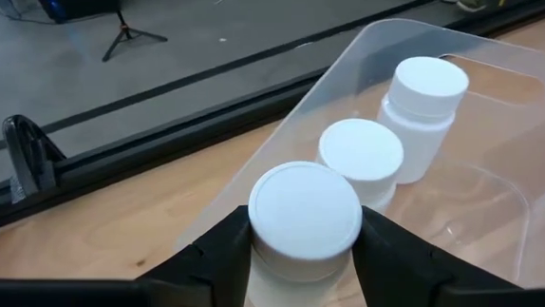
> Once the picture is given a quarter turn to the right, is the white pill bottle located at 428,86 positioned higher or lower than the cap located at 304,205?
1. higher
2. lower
2. lower
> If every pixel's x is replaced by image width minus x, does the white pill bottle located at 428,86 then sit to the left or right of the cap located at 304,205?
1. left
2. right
1. left
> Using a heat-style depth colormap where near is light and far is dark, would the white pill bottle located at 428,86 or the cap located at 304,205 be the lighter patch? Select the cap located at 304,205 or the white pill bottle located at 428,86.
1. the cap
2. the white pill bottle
1. the cap
